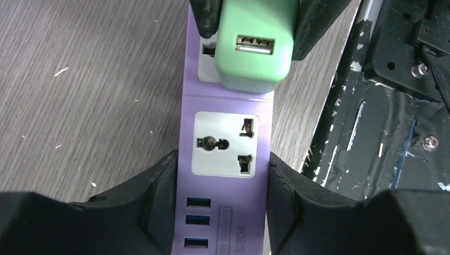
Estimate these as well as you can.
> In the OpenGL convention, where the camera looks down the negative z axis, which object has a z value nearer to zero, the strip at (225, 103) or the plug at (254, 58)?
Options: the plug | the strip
the plug
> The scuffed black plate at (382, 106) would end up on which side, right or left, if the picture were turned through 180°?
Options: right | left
left
